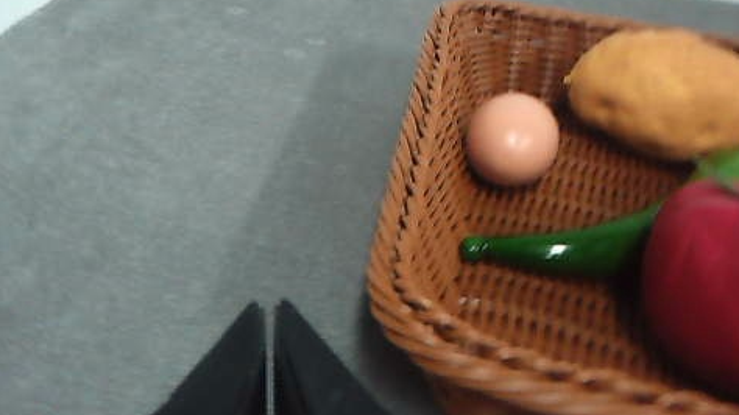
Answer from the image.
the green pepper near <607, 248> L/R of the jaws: Right
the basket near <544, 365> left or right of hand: Right
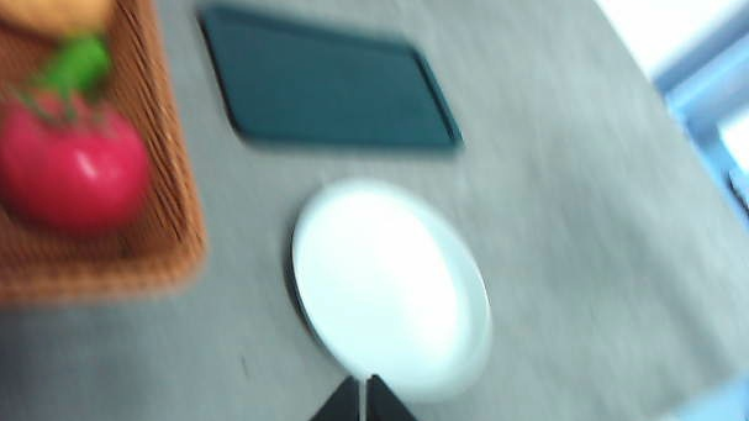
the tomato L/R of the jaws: Left
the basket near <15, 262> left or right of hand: Left
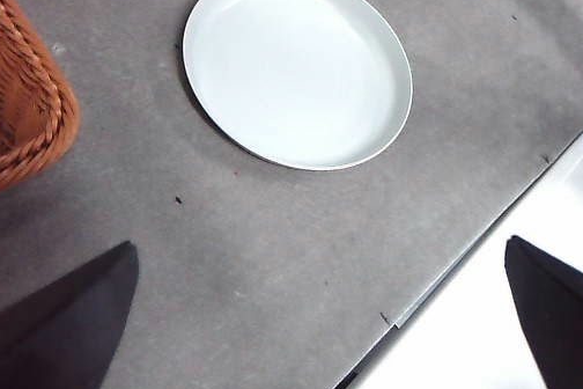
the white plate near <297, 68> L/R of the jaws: Left
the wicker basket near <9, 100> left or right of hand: Left
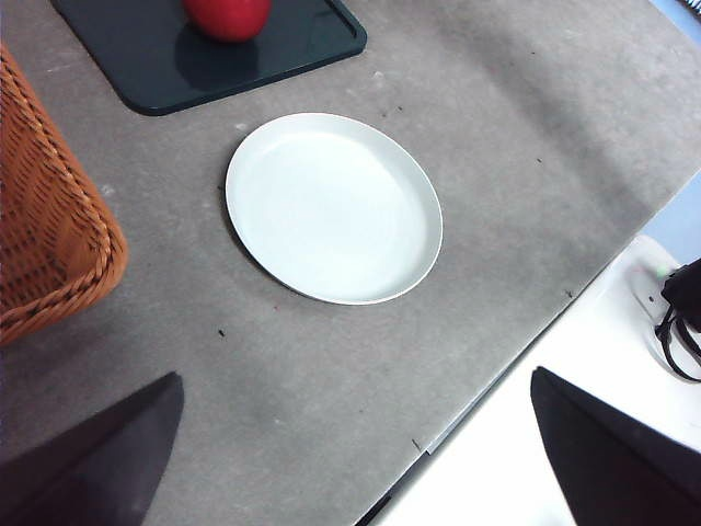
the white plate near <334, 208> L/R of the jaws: Left
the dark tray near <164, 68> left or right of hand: Left
